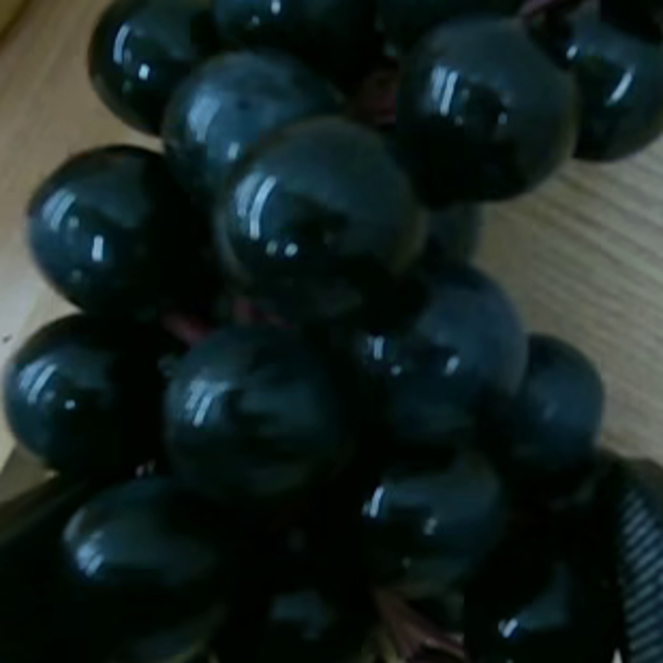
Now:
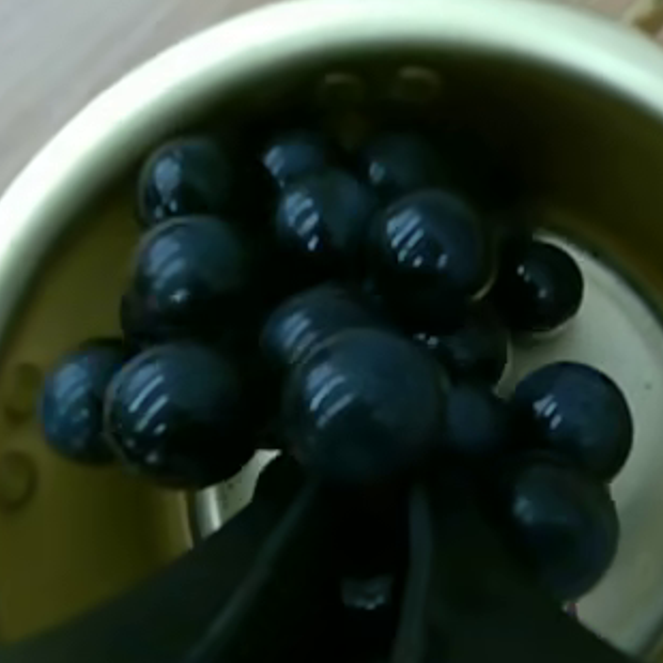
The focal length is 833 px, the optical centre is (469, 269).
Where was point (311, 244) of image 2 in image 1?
moved
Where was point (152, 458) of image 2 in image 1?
on the gripper
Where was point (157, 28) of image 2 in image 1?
out of view
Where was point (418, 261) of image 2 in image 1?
moved
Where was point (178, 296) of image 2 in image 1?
moved
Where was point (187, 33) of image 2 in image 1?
out of view
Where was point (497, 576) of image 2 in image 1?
on the gripper
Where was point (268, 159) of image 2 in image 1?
moved
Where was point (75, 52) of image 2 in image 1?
out of view
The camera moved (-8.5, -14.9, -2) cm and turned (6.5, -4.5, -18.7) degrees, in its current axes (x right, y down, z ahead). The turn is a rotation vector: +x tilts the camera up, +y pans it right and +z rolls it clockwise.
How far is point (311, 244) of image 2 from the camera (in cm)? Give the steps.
Same point in image 1: it moved, so can't triangulate
Depth ~ 12.9 cm
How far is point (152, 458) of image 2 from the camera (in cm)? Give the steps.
Same point in image 1: it moves with the camera, so can't triangulate
Depth ~ 10.9 cm
